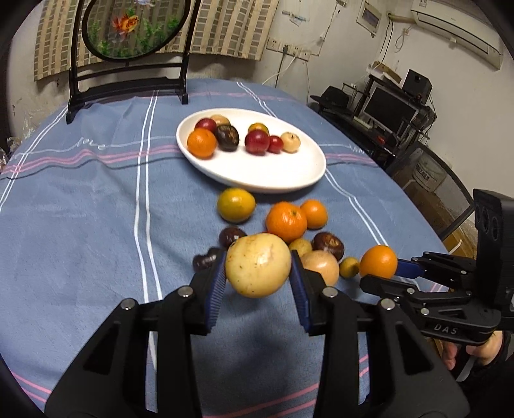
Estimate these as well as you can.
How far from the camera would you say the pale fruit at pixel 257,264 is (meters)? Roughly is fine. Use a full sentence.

The pale fruit at pixel 257,264 sits 0.10 m from the camera.

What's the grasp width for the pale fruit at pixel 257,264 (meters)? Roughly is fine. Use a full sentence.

The real-world width of the pale fruit at pixel 257,264 is close to 0.04 m.

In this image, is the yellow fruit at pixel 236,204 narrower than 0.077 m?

yes

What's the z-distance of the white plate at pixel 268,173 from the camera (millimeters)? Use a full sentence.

From the lens, the white plate at pixel 268,173 is about 301 mm away.

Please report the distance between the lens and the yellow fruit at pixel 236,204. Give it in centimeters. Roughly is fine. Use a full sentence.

Looking through the camera, the yellow fruit at pixel 236,204 is about 21 cm away.

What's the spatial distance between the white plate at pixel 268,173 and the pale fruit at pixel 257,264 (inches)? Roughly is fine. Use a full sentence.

Going straight from the white plate at pixel 268,173 to the pale fruit at pixel 257,264 covers 9 in.

